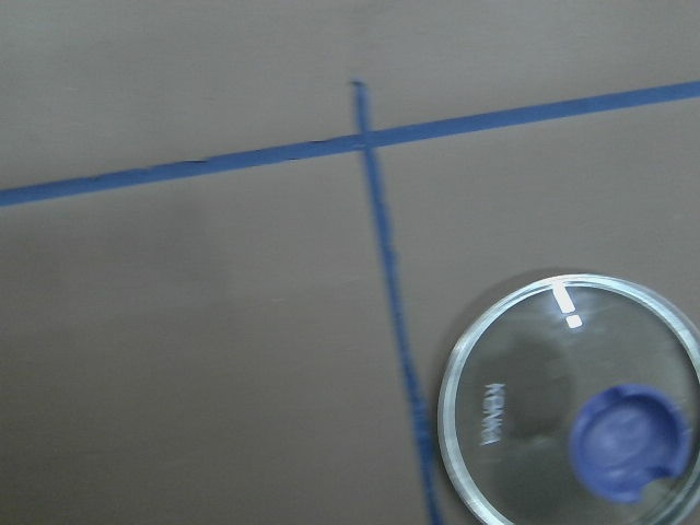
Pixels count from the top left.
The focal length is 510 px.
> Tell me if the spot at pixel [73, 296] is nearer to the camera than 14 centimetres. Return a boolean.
False
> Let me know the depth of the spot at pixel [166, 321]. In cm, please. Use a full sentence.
From where the picture was taken, the spot at pixel [166, 321] is about 31 centimetres away.
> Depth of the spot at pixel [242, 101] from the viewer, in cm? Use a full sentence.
The depth of the spot at pixel [242, 101] is 31 centimetres.
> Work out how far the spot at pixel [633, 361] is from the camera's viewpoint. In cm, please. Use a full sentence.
The camera sees the spot at pixel [633, 361] at a depth of 32 centimetres.
